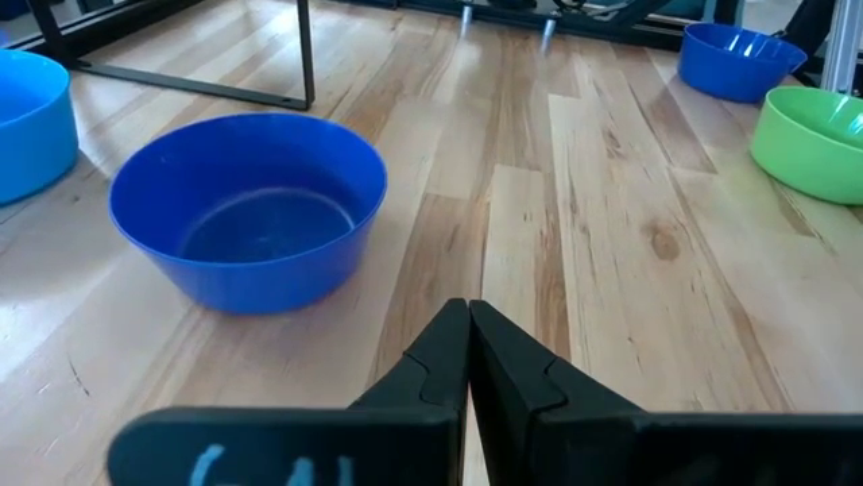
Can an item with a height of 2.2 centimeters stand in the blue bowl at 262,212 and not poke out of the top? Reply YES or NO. YES.
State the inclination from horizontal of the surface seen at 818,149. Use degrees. 75
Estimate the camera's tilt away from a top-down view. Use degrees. 47
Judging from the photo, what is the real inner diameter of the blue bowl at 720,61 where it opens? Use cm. 10.4
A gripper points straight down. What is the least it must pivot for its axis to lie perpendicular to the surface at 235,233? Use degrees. 3
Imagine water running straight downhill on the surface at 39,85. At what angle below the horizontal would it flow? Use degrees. 72
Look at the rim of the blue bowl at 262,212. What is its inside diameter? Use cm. 10.9
